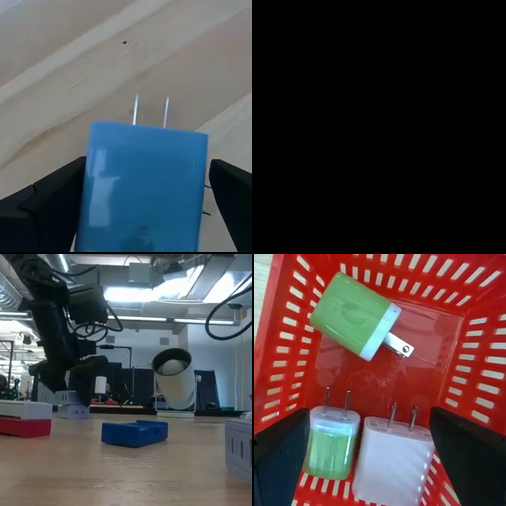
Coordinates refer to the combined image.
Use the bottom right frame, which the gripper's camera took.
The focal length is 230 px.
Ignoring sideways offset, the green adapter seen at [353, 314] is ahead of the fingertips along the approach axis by 18 mm.
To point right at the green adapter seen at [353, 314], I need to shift 10 mm left and 46 mm up.
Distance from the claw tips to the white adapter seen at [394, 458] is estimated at 29 mm.
